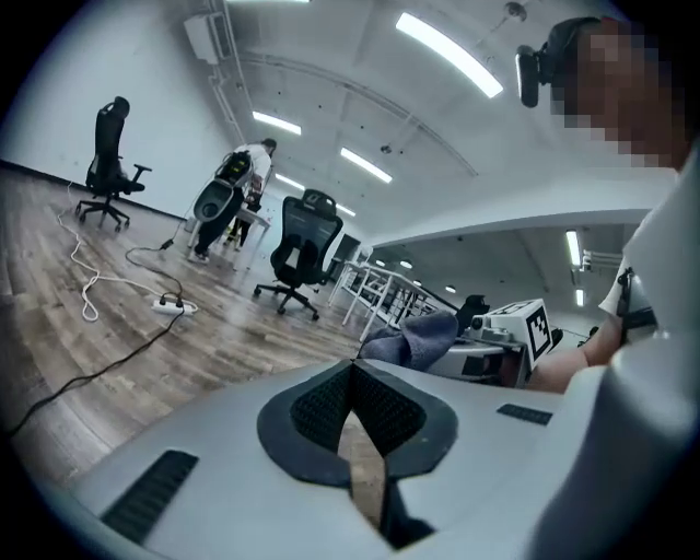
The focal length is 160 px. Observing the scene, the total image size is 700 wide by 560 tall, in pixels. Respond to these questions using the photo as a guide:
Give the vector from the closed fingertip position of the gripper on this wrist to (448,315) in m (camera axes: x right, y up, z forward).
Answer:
(0.081, 0.020, 0.028)

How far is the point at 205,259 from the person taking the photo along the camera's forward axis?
5.011ft

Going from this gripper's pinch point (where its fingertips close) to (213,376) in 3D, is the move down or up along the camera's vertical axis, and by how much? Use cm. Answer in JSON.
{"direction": "down", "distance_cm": 30.2}

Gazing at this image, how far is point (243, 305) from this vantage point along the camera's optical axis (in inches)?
44.94

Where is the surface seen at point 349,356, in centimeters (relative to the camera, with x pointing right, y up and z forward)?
(-2.2, -57.4, 117.2)

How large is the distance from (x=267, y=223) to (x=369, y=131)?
2.598m

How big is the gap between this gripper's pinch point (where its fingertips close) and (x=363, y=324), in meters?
2.337

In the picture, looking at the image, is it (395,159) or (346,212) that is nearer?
(395,159)

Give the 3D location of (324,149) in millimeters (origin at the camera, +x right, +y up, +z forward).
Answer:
(-692, 3215, 3437)

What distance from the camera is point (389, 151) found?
108.04 inches

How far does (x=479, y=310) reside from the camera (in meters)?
1.589

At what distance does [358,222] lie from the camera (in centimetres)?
525.4

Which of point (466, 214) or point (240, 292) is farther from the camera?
point (466, 214)

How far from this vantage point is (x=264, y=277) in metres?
2.372

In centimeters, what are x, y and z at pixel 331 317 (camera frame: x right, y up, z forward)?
(-25.2, -47.4, 200.0)

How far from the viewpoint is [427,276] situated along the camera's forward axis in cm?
500.3

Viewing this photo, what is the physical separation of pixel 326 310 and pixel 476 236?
10.737 ft

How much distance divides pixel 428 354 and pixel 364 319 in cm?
264.7

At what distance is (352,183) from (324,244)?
12.379 feet

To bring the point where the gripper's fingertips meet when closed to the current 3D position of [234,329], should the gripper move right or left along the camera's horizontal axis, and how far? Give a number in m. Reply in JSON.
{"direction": "left", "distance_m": 0.676}

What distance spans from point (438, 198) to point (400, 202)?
1.038 m

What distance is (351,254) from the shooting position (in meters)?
5.018

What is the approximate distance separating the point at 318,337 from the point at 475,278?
4591 mm

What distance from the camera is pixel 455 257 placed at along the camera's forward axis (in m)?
3.788

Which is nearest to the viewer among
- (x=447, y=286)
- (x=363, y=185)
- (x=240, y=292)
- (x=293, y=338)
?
(x=293, y=338)

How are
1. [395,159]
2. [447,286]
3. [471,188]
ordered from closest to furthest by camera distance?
[471,188] → [395,159] → [447,286]
